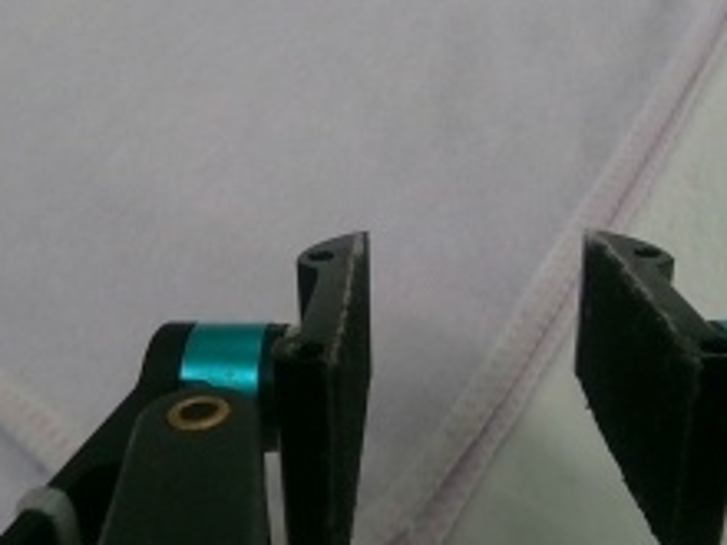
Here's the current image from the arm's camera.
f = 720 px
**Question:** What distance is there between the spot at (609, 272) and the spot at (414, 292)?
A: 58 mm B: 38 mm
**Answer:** A

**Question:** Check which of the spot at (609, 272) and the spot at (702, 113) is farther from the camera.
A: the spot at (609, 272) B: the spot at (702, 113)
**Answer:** B

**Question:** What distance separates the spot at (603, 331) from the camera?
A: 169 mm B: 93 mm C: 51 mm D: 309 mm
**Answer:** B

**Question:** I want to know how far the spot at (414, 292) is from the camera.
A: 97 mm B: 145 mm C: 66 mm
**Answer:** B

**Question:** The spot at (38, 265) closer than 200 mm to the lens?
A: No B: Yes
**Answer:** B

